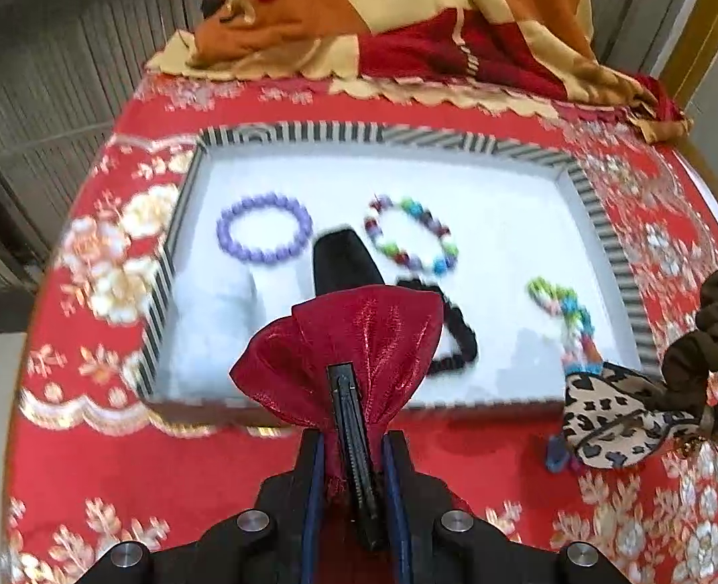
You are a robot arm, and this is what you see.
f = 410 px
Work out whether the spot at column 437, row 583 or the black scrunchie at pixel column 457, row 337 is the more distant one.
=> Farther: the black scrunchie at pixel column 457, row 337
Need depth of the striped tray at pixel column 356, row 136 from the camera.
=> Estimated at 32.6 centimetres.
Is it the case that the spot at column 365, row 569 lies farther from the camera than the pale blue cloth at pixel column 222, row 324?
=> no
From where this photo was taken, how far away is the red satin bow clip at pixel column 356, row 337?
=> That's 11.9 centimetres.
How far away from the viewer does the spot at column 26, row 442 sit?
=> Roughly 18.7 centimetres from the viewpoint.
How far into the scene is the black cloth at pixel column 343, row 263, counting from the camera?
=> 22.9 centimetres, roughly.
